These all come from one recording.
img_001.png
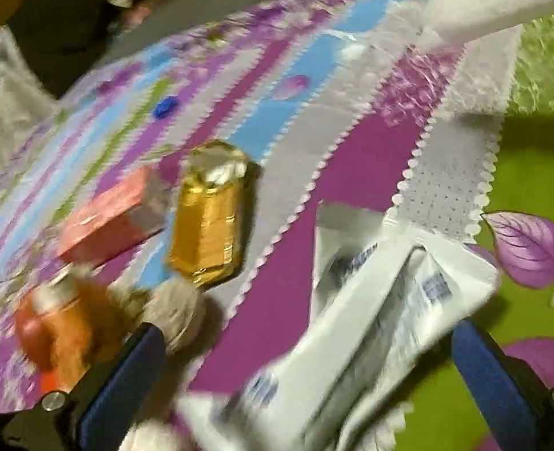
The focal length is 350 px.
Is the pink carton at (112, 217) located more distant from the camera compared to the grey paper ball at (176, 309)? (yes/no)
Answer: Yes.
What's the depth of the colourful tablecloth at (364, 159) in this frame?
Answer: Approx. 20.7 cm.
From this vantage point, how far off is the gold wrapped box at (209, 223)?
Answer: Approx. 22.4 cm.
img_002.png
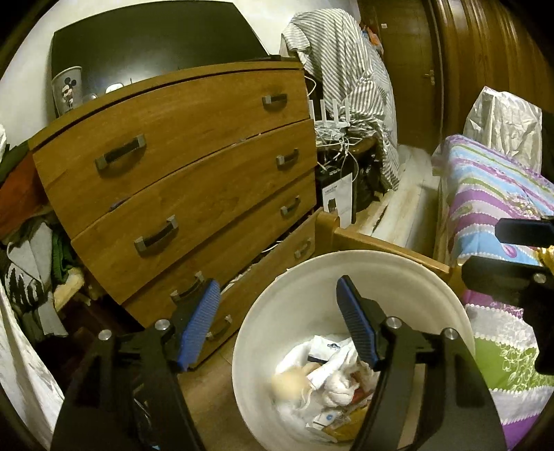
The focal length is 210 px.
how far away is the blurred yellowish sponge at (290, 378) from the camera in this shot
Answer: Approx. 26.2 cm.
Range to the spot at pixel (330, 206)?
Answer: Approx. 93.4 cm.
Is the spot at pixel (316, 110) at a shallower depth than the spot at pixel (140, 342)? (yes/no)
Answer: No.
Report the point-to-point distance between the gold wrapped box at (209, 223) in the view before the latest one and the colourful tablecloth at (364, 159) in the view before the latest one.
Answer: Approx. 10.5 cm.
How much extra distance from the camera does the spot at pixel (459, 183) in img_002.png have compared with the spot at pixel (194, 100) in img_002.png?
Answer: Approx. 7.1 cm.
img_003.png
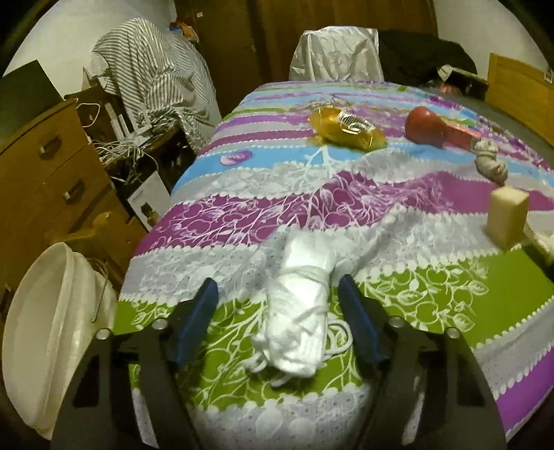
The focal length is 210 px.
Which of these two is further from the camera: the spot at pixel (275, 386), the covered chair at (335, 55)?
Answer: The covered chair at (335, 55).
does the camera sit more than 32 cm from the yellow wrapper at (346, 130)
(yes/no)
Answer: No.
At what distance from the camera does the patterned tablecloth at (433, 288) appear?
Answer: Approx. 9.8 cm.
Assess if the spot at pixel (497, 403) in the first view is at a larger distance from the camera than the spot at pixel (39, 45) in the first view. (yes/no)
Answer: No.
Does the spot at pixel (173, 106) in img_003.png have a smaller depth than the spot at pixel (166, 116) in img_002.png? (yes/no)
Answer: No.
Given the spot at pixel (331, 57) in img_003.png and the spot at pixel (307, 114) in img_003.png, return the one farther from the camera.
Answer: The spot at pixel (331, 57) in img_003.png.
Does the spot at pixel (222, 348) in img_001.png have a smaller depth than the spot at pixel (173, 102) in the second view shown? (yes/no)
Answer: Yes.
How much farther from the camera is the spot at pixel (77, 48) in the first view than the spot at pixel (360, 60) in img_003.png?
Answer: 22.4 cm.
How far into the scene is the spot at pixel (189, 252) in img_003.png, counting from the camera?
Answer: Approx. 14.4 cm.
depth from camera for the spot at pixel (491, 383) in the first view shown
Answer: Approx. 7.1 cm.
